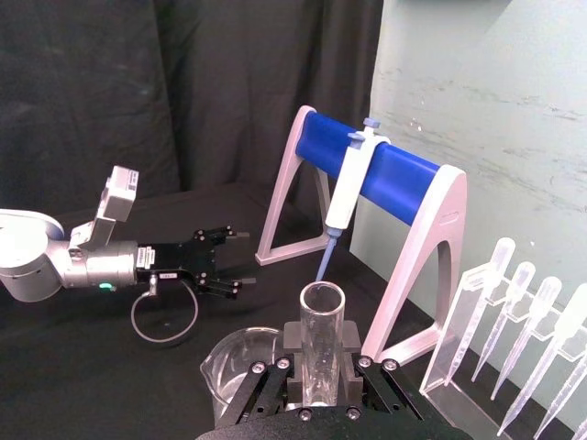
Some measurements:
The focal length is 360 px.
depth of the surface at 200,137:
849 mm
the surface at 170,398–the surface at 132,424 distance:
45 mm
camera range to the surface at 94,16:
635 mm
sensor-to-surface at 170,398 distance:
420 mm
